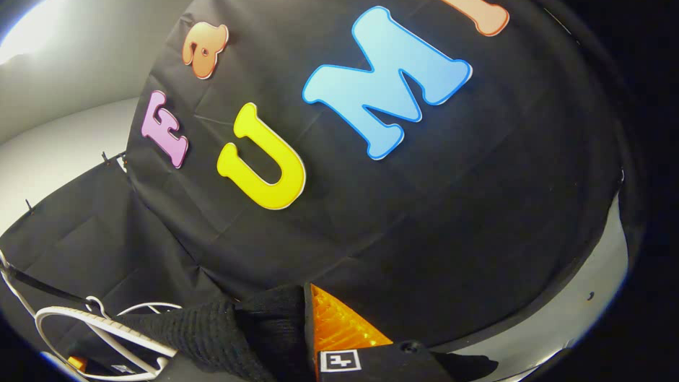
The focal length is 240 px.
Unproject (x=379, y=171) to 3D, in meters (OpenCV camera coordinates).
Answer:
(0.094, -0.050, 0.523)

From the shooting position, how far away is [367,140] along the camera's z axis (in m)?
0.504

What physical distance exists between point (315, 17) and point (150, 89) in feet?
2.401

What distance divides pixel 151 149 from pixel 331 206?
0.781 meters

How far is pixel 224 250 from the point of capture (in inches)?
28.23

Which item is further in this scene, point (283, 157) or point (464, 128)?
point (283, 157)

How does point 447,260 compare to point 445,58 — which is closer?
point 445,58

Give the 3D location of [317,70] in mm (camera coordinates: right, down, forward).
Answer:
(-40, -318, 468)

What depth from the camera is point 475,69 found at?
0.368 m

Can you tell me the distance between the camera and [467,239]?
0.522 m

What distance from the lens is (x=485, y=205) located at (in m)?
0.480

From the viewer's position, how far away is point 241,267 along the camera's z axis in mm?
719

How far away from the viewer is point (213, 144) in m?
0.617

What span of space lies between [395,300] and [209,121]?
85.7cm

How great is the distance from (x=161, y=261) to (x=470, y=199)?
1.088 metres

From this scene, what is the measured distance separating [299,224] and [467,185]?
1.475 ft

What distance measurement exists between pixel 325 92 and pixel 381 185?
27.8cm

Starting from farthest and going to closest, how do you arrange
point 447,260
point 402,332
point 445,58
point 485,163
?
point 402,332
point 447,260
point 485,163
point 445,58

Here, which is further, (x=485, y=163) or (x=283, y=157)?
(x=283, y=157)

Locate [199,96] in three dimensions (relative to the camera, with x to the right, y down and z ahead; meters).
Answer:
(-0.431, -0.345, 0.573)

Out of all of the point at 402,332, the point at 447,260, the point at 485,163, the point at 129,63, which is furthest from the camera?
the point at 129,63

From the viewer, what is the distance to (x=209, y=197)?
0.685m

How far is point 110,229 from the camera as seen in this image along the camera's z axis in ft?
1.902
